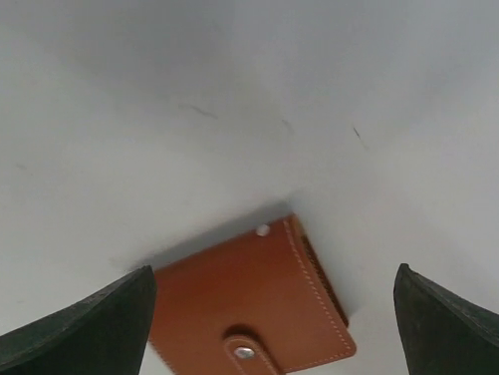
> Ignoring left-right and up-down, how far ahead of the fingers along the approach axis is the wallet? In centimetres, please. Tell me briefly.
1.8 cm in the pointing direction.
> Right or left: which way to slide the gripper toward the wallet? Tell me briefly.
Left for the wallet.
